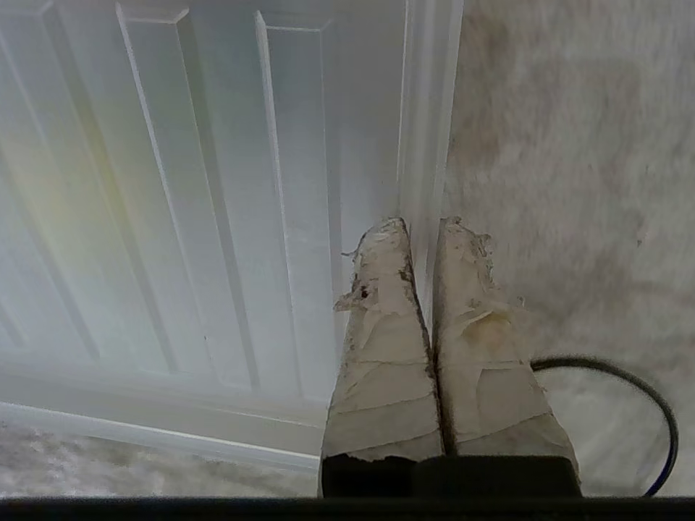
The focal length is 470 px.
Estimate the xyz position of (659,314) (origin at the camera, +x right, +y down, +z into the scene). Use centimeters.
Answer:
(19.0, 3.3, 26.9)

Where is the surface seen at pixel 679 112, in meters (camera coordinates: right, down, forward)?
(0.152, -0.068, 0.202)

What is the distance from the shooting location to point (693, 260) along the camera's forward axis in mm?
246

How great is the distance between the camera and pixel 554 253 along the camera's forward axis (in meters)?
0.25

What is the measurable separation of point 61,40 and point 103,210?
8.7 centimetres

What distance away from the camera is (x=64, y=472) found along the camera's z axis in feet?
1.44

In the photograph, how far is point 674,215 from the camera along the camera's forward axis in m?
0.23

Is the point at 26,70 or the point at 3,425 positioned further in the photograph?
the point at 3,425

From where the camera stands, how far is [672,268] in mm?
250

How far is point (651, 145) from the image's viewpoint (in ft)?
0.70

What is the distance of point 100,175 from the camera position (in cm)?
25.2

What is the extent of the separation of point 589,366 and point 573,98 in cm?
18.2

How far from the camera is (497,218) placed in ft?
0.79

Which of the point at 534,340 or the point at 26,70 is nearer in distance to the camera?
the point at 26,70

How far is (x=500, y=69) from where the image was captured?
0.656 feet

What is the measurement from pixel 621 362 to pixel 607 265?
86 mm

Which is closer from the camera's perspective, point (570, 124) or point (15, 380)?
point (570, 124)

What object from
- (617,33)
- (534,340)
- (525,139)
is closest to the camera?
(617,33)

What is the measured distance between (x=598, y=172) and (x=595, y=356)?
0.440 feet

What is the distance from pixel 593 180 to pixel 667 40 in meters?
0.07

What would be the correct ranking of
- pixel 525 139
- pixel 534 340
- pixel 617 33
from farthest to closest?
pixel 534 340, pixel 525 139, pixel 617 33

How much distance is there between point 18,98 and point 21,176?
4.5 cm

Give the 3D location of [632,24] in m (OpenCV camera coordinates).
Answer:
(0.118, -0.098, 0.185)
